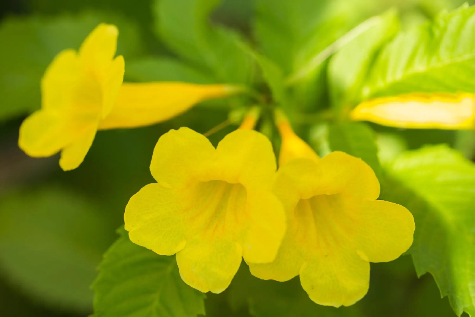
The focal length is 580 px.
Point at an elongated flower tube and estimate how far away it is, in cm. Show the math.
Pixel: (100, 100)
Opposite edges: (20, 126), (241, 88)
Span in pixels = sqrt((241 - 20)^2 + (126 - 88)^2) = 224 px
Actual span ≈ 5.5 cm
Depth = focal length * actual span / span in pixels = 580 * 5.5 / 224 = 14.2 cm
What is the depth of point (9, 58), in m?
0.19
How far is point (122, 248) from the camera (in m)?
0.13
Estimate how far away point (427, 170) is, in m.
0.14
